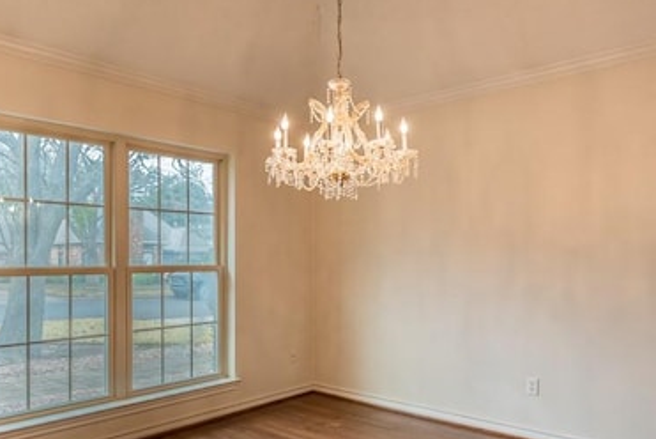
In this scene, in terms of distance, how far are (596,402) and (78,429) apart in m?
3.52

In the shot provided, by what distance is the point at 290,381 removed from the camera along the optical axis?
5026 mm

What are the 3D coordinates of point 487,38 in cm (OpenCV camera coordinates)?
(113, -128, 392)

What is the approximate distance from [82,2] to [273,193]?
219 cm

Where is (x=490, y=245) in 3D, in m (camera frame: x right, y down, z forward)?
(1.26, 0.21, 4.18)

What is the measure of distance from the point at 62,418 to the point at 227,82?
275cm

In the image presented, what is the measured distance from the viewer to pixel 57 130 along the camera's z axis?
140 inches

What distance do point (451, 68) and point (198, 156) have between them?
2143 mm

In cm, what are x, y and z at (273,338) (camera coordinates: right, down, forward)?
(-51, 111, 486)

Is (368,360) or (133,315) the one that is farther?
(368,360)

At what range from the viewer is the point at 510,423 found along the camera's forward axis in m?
3.99

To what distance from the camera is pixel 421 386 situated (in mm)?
4493

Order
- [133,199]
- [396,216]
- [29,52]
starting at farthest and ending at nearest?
[396,216], [133,199], [29,52]

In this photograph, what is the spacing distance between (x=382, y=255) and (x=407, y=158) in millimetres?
2214

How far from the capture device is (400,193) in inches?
186

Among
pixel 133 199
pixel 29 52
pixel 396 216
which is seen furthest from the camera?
pixel 396 216

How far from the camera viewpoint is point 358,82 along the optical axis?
4.70 metres

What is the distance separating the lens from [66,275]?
3.57 meters

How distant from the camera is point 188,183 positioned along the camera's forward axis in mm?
4395

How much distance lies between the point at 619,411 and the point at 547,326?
703 mm

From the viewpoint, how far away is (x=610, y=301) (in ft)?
11.9

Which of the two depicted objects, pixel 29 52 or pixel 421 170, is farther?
pixel 421 170
